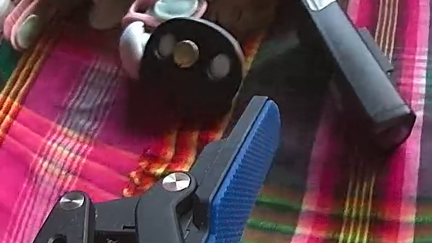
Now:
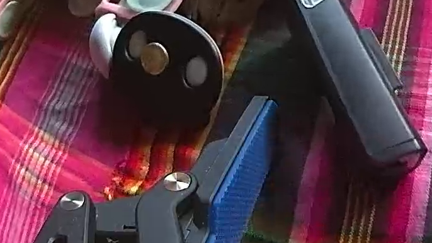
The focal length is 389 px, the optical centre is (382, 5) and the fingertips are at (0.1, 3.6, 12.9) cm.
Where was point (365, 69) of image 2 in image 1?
[364, 58]
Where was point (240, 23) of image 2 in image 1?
[255, 30]
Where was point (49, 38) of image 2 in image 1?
[70, 47]
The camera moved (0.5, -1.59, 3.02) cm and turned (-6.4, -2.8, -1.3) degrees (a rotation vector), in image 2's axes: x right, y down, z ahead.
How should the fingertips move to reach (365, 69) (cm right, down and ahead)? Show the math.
Match in image 1: (364, 58)
Lens distortion: small
With the camera's turn undone = (364, 58) rotated by (6.4, 2.8, 1.3) degrees = (382, 14)
Disparity in y = 14 - 69 = -55 px
Pixels from centre = 14 - 5 = 9 px
Depth = (focal length × move down - pixels from centre × move ahead) / disparity = (389 × (-1.59) - 9 × 3.02) / (-55) = (-618.51 - 27.18) / (-55) = -645.69 / (-55) = 11.7 cm
Right of the camera = (x - centre x) × depth / focal length = (365 - 382) × 11.7 / 389 = -0.5 cm
Down from the camera = (y - centre y) × depth / focal length = (69 - 5) × 11.7 / 389 = 1.9 cm
Offset = (right, down, depth) - fingertips = (-0.5, 1.9, 11.7) - (0.1, 3.6, 12.9) = (-0.6, -1.7, -1.2) cm
Between the fingers? no
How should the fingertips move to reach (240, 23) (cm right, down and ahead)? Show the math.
Match in image 1: (255, 30)
Lens distortion: small
With the camera's turn undone = (255, 30) rotated by (6.4, 2.8, 1.3) degrees = (276, -16)
Disparity in y = -16 - 23 = -39 px
Pixels from centre = -16 - 5 = -21 px
Depth = (focal length × move down - pixels from centre × move ahead) / disparity = (389 × (-1.59) - (-21) × 3.02) / (-39) = (-618.51 - (-63.42)) / (-39) = -555.09 / (-39) = 14.2 cm
Right of the camera ≈ -5.5 cm
Down from the camera ≈ 0.7 cm
Offset = (right, down, depth) - fingertips = (-5.5, 0.7, 14.2) - (0.1, 3.6, 12.9) = (-5.6, -2.9, 1.3) cm
Between the fingers? no
